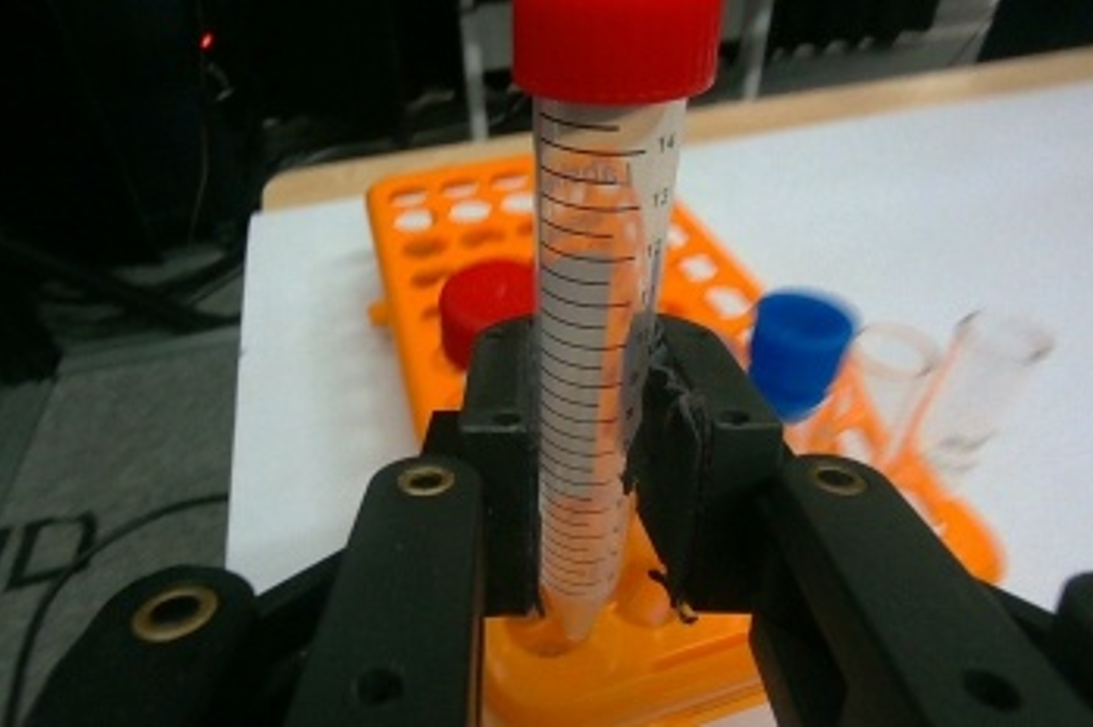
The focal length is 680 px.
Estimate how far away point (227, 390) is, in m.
1.218
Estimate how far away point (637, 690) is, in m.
0.139
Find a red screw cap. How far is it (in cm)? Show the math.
Location: (615, 32)
Opposite edges: (515, 40), (718, 40)
Size in pixels = 718 - 515 = 203 px
True size ≈ 2.0 cm
Distance from the camera = focal length * true size / size in pixels = 680 * 2.0 / 203 = 6.7 cm
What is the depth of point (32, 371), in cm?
123.0
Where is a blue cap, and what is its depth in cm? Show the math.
Location: (806, 318)
Opposite edges: (750, 345), (838, 364)
Size in pixels = sqrt((838 - 750)^2 + (364 - 345)^2) = 90 px
True size ≈ 1.4 cm
Distance from the camera = focal length * true size / size in pixels = 680 * 1.4 / 90 = 10.6 cm
